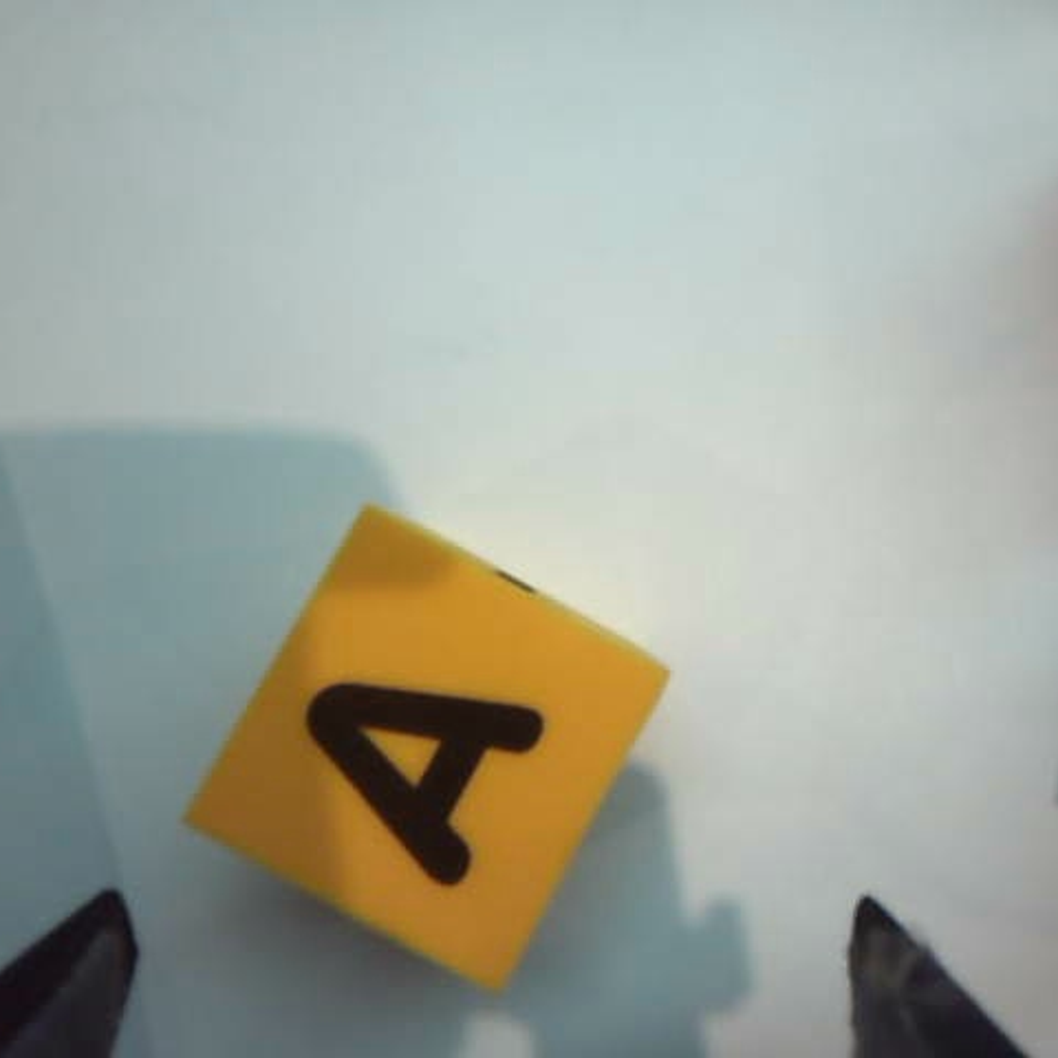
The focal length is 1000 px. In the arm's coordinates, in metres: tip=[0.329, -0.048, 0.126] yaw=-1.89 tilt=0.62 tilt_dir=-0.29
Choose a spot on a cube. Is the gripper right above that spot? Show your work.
Cube: pixel (419, 761)
Going straight down, the gripper lands at: (519, 846)
Error right in the picture ≈ -0.014 m
Error up in the picture ≈ 0.011 m
Picture right, in the arm's axes = (cos(yaw), sin(yaw)) = (cos(-1.89), sin(-1.89)) = (-0.314, -0.949)
Picture up, in the arm's axes = (-sin(yaw), cos(yaw)) = (0.949, -0.314)
Move = error right · picture right + error up · picture up = -0.014 · (-0.314, -0.949) + 0.011 · (0.949, -0.314) = (0.015, 0.010) m
Goal = tip + move = (0.329, -0.048) + (0.015, 0.010) = (0.344, -0.038) m
Length of the move = √(0.015² + 0.010²) = 0.018 m
Lined up (within 0.02 m)? 0.018 < 0.02, so yes
